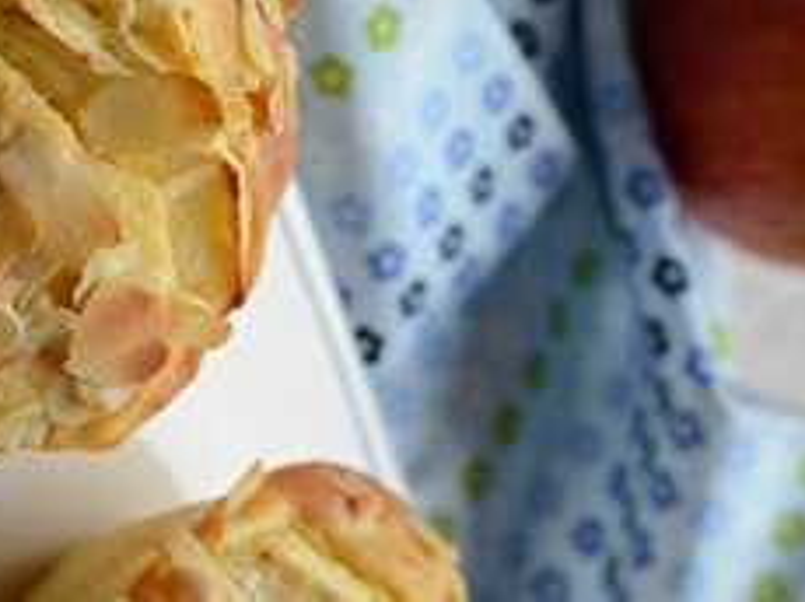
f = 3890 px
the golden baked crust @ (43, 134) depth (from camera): 18.4 in.
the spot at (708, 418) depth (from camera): 24.5 in.
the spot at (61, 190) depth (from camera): 18.3 in.
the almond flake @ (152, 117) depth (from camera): 18.5 in.
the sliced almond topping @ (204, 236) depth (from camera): 18.9 in.
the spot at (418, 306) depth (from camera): 23.7 in.
